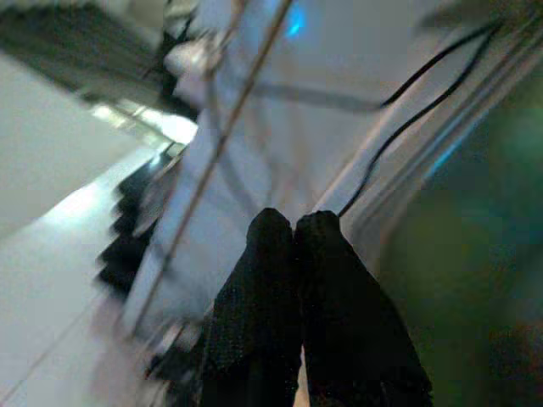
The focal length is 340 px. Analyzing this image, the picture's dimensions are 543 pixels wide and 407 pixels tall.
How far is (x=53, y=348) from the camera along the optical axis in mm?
793

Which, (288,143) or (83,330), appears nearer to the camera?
(288,143)

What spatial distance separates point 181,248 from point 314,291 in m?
0.567

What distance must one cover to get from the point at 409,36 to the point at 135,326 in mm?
776

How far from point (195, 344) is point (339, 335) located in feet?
2.361

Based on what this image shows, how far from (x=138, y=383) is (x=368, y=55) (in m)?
0.852

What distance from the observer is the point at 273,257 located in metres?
0.074

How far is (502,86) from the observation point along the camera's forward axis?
0.908ft

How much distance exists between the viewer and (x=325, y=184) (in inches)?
18.43

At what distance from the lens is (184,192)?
1.683 feet

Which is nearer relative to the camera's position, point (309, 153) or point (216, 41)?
point (216, 41)

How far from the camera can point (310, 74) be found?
15.24 inches

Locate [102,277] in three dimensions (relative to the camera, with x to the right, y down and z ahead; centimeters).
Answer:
(-41.3, 18.5, 83.4)

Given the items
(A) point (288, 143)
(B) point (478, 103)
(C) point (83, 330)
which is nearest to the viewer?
(B) point (478, 103)

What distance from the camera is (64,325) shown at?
0.826 metres

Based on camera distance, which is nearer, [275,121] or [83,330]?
[275,121]

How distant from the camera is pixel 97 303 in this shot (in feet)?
2.885

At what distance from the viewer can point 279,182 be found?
0.474m

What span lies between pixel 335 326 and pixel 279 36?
14.66 inches

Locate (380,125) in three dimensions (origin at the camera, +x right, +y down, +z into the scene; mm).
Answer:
(132, -91, 402)

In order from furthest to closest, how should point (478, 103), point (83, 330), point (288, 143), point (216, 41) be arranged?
point (83, 330) → point (288, 143) → point (216, 41) → point (478, 103)

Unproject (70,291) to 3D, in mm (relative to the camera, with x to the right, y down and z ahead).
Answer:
(-515, 229, 876)

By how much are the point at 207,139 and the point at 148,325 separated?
1.752 feet
